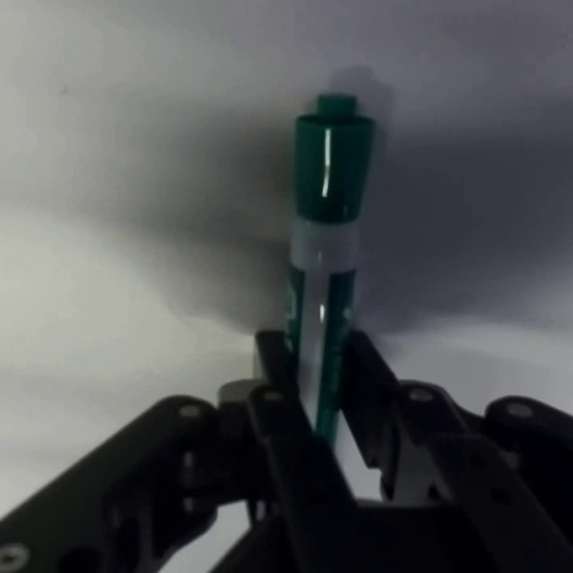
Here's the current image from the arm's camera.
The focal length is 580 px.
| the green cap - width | 0.017 m |
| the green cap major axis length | 0.030 m |
